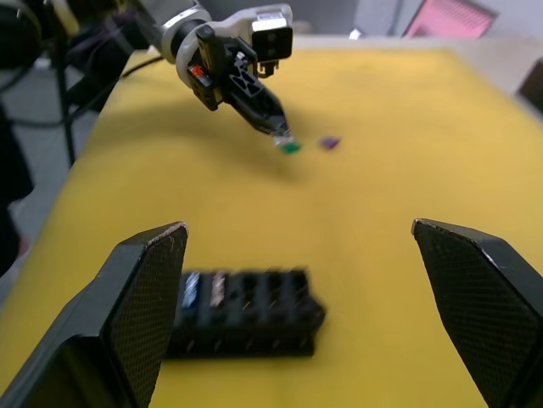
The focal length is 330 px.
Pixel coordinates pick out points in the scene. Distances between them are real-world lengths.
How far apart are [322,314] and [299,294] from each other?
0.017 metres

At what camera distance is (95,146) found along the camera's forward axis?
0.342 metres

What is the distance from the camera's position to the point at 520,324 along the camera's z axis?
2.37 inches

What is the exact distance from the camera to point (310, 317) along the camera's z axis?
0.188 meters

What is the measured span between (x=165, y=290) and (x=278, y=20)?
0.317 meters

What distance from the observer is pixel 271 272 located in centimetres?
20.5

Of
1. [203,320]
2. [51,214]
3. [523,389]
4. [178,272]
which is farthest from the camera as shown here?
[51,214]

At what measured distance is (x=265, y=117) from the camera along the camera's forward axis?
1.000 feet

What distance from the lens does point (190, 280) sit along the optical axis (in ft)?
0.640

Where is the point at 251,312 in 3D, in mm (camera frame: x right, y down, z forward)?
(-11, 60, 185)

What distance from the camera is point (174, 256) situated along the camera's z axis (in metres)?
0.091

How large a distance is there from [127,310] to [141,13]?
37.4 cm

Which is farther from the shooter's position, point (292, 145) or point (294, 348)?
point (292, 145)

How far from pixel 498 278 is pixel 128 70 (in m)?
0.499

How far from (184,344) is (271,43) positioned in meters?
0.285

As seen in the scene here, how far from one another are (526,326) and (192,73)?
1.055ft

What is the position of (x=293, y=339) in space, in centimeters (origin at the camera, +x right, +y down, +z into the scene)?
(1.3, 7.9, 19.6)

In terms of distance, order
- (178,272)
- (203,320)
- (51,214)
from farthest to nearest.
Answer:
1. (51,214)
2. (203,320)
3. (178,272)

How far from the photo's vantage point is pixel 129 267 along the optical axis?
67 millimetres

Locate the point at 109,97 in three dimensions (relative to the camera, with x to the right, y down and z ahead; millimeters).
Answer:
(-200, -133, 411)

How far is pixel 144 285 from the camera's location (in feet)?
0.228

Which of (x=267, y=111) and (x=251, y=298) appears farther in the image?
(x=267, y=111)
